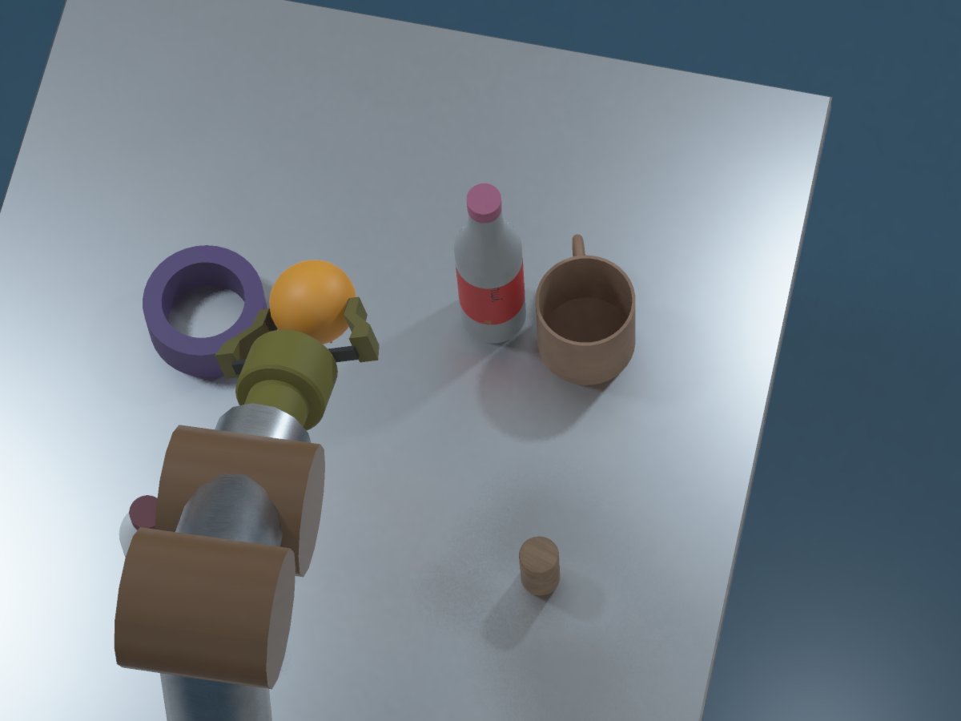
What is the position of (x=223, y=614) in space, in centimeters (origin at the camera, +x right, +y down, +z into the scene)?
(-18.7, 18.5, 258.3)

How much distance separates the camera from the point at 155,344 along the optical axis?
3.238 meters

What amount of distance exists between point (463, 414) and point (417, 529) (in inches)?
4.65

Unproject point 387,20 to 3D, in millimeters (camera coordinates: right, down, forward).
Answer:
(-89, -324, 3393)

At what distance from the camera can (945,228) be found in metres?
4.142

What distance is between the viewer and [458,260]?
10.261 ft

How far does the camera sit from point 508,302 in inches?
125.16

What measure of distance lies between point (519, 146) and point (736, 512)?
1.376 feet

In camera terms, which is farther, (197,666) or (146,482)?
(146,482)

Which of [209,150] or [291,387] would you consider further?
[209,150]

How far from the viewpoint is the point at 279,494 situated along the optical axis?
2.744 metres

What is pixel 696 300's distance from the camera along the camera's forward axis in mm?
3257

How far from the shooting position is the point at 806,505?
13.138 ft

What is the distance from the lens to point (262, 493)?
2738 mm

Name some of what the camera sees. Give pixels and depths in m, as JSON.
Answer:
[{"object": "bottle", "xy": [489, 269], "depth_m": 3.115}]

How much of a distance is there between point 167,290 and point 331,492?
0.794 feet

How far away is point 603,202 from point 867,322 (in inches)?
34.09
